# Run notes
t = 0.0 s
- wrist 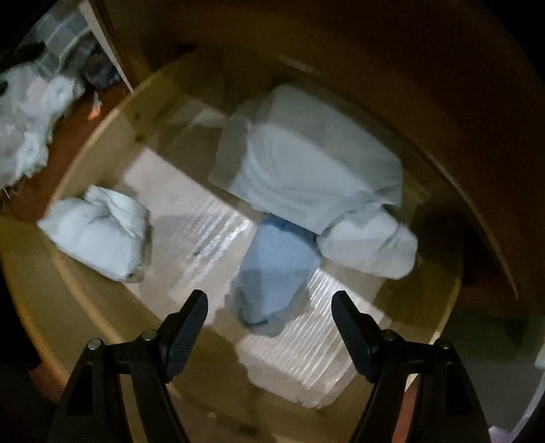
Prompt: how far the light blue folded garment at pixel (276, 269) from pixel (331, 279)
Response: ~0.062 m

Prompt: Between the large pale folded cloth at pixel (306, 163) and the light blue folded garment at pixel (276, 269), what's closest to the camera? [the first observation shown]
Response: the large pale folded cloth

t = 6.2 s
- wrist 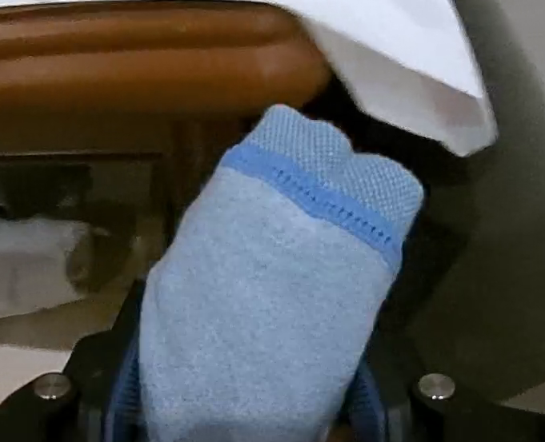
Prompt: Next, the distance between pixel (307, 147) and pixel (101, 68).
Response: ~0.053 m

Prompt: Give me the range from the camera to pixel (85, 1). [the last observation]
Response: ~0.098 m

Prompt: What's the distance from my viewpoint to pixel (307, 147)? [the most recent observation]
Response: ~0.094 m

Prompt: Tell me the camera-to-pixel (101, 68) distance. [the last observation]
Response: ~0.106 m

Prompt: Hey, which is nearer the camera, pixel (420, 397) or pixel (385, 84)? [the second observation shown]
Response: pixel (420, 397)

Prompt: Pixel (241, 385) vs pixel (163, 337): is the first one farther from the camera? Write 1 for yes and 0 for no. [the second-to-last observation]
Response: 1

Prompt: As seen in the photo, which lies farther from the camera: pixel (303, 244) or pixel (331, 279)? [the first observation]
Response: pixel (331, 279)

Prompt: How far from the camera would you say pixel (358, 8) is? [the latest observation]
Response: ~0.116 m

